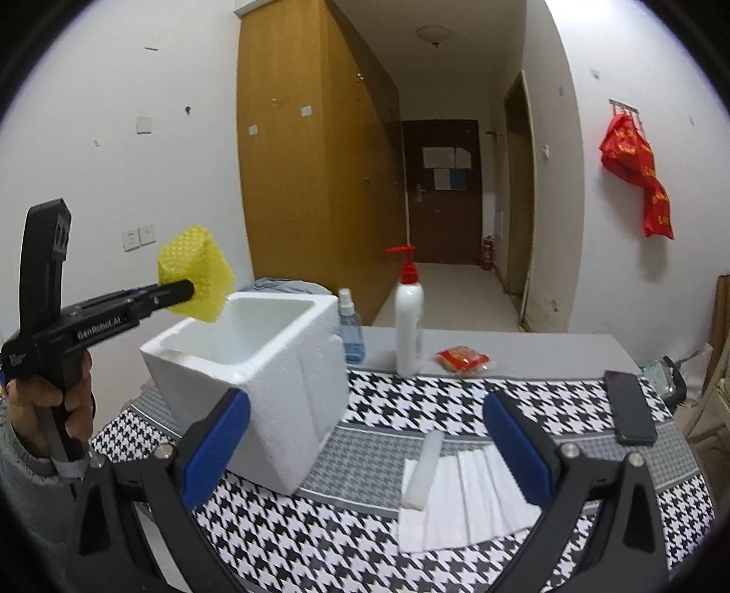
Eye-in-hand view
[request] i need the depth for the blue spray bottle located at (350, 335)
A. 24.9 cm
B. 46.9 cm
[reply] B
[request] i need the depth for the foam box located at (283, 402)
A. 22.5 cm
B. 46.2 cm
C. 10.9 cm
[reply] A
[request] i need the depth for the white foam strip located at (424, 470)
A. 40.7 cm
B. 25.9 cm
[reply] B
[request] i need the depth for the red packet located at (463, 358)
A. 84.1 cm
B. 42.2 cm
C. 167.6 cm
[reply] B
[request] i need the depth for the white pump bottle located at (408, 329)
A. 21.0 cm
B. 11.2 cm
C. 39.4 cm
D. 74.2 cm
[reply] C
